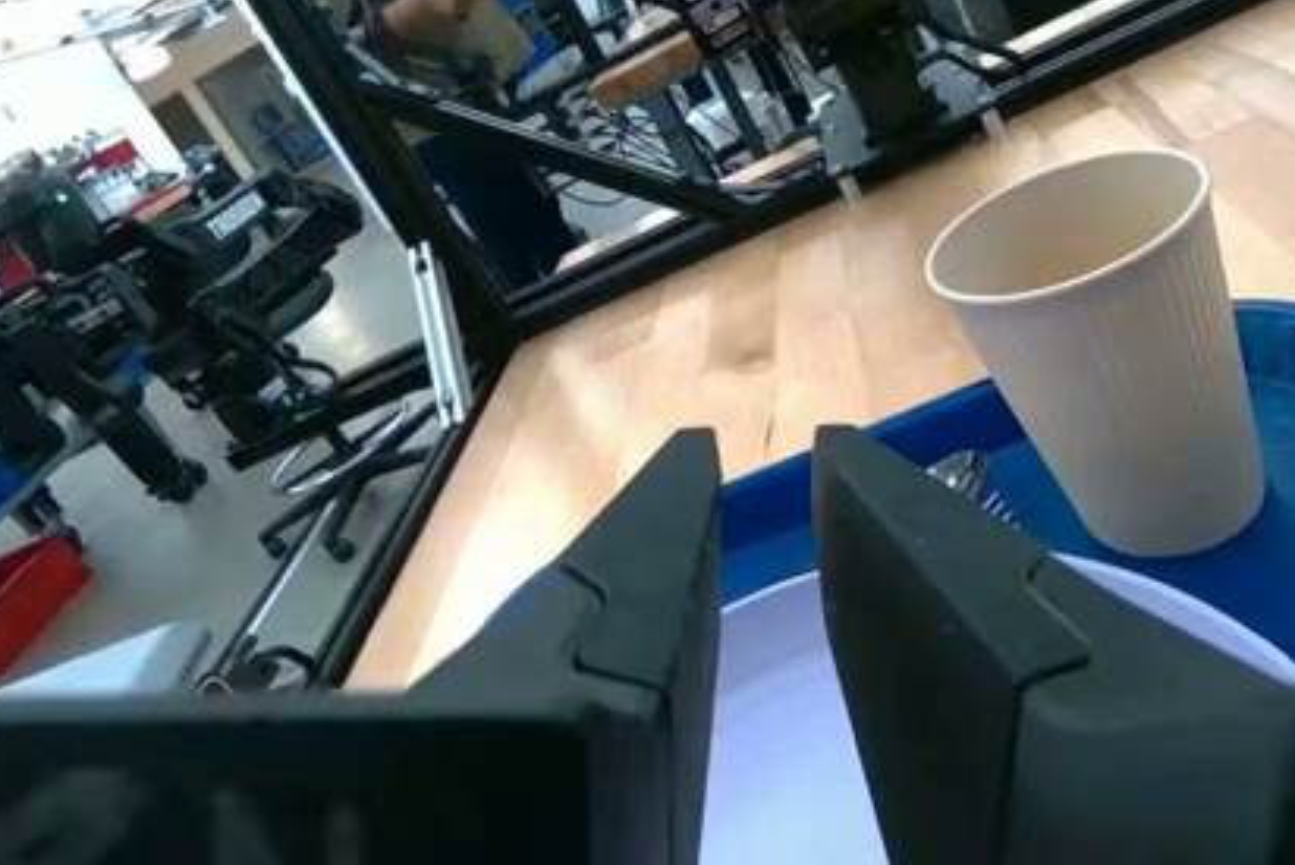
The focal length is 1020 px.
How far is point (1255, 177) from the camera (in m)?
0.482
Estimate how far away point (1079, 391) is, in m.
0.282
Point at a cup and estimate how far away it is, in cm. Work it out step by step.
Position in the image: (1129, 438)
Endpoints: (1059, 169), (1126, 550)
Span in the image = sqrt((1126 - 1059)**2 + (550 - 169)**2) = 387 px
Real span ~ 11.9 cm
Depth = focal length * real span / span in the image = 1020 * 11.9 / 387 = 31.4 cm
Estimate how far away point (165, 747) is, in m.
0.033
